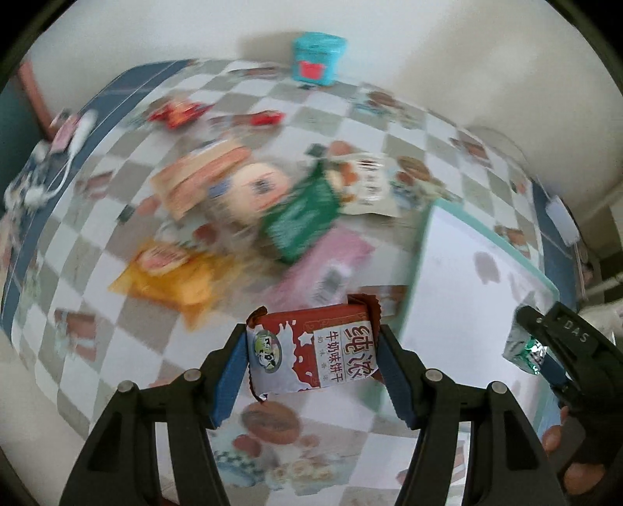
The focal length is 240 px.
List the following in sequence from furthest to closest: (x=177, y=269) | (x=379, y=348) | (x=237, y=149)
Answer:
1. (x=237, y=149)
2. (x=177, y=269)
3. (x=379, y=348)

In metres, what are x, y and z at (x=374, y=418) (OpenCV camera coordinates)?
(0.059, 0.139, 0.185)

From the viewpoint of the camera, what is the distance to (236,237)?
0.226 meters

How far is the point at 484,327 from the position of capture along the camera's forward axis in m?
0.224

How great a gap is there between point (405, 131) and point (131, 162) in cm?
41.6

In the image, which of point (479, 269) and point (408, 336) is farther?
point (479, 269)

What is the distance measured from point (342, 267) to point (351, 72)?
41.4cm

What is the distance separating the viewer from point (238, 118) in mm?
282

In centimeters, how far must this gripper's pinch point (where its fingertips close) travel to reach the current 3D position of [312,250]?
7.9

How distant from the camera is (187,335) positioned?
0.621 feet

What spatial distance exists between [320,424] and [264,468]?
0.070 m

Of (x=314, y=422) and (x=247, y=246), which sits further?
(x=247, y=246)

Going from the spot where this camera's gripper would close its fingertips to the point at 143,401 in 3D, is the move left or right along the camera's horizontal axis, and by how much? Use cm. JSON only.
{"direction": "left", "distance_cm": 5.9}

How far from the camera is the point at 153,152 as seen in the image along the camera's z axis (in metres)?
0.249

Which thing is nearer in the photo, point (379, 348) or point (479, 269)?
point (379, 348)

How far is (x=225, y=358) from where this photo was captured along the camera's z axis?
8.4 cm

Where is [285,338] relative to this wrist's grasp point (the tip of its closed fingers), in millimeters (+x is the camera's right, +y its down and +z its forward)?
(-12, -2, -22)

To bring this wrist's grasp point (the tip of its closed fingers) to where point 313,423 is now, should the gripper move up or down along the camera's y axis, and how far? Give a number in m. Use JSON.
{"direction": "down", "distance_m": 0.102}

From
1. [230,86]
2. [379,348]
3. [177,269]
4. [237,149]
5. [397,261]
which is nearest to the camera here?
[379,348]

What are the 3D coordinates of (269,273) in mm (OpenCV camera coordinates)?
(-38, 6, 217)

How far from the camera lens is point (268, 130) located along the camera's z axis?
0.913 feet

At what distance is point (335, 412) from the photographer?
0.184 meters

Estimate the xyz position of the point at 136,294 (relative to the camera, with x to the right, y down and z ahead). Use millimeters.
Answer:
(-173, 26, 192)

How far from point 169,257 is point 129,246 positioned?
0.310 ft

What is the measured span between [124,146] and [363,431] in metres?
0.481

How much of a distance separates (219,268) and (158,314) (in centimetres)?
7.9

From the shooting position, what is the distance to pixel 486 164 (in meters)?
0.329
